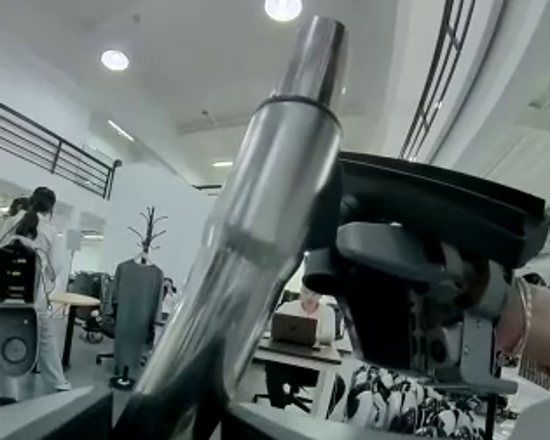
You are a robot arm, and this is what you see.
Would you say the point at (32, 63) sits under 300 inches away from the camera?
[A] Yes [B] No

A

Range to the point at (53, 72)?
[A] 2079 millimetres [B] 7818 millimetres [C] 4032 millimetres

C

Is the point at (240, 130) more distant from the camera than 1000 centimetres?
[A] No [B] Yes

A

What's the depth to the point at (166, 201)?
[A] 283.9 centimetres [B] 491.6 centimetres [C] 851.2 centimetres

B

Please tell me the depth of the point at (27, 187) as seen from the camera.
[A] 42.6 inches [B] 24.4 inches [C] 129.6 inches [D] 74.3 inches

C

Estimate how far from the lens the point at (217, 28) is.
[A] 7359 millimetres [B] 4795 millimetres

B

